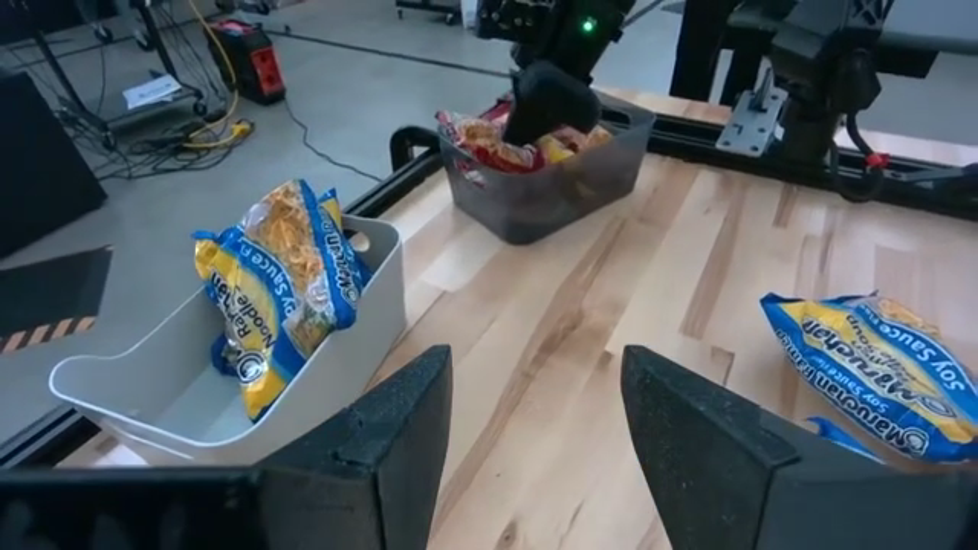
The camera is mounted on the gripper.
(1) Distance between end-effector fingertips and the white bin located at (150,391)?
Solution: 31.9 cm
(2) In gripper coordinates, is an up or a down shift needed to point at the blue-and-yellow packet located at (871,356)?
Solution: down
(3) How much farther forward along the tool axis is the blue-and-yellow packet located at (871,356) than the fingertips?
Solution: 18.4 cm
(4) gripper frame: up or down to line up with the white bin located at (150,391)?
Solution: down
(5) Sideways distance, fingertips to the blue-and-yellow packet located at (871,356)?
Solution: right by 23.2 cm
